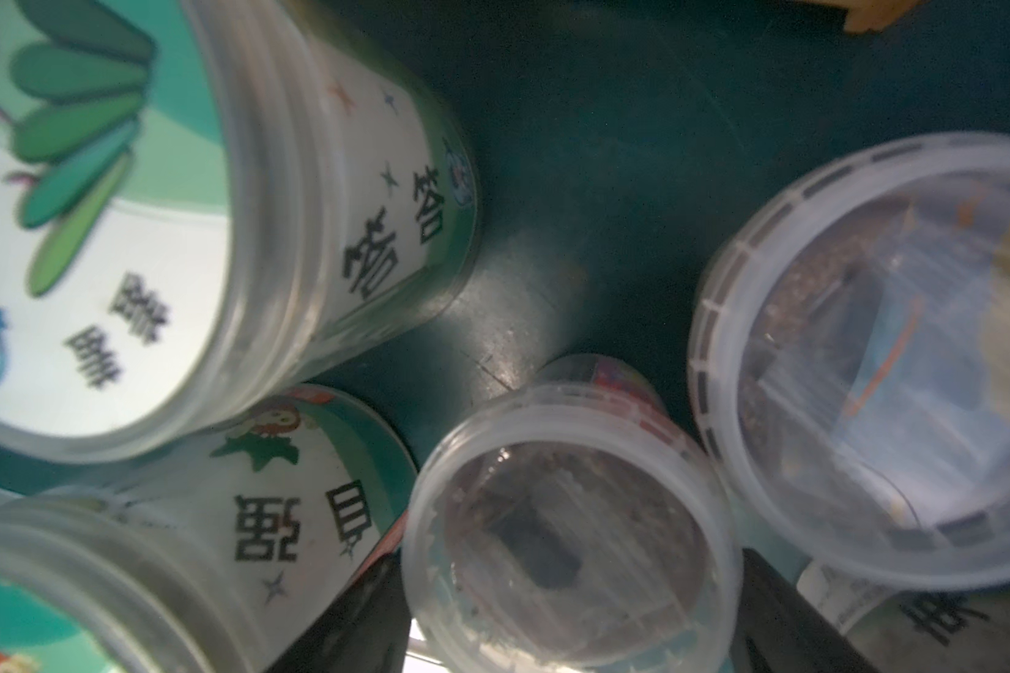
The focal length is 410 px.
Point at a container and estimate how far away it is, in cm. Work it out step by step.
Position in the image: (573, 567)
Edge pixels: (431, 647), (714, 475)
Apparent size = sqrt((714 - 431)**2 + (647 - 475)**2) = 331 px
Real size ~ 6.7 cm
Distance from the camera = focal length * real size / apparent size = 410 * 6.7 / 331 = 8.3 cm
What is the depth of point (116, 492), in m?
0.090
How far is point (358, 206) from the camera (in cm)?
7.5
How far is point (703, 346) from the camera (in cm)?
7.6
